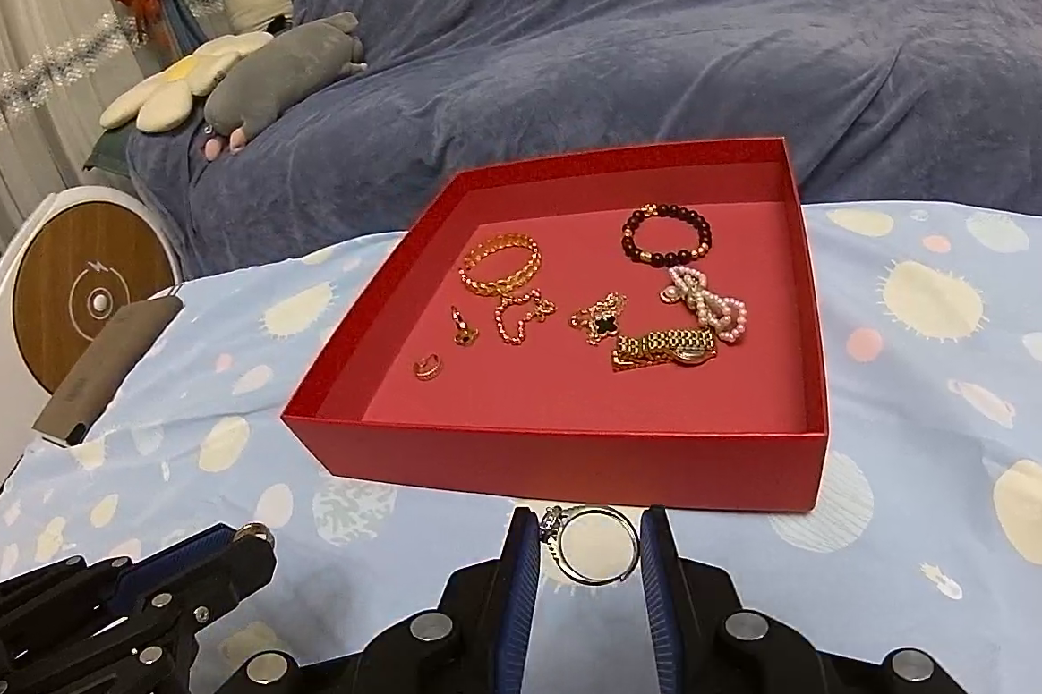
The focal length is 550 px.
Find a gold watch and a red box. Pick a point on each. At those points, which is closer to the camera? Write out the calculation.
Gold watch: at (663, 346), depth ≈ 26.6 cm
Red box: at (550, 455), depth ≈ 20.3 cm
Compare the depths: 20.3 < 26.6
Closer to the camera: red box
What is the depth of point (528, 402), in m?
0.277
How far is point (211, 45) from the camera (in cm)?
104.6
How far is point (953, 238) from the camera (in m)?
0.296
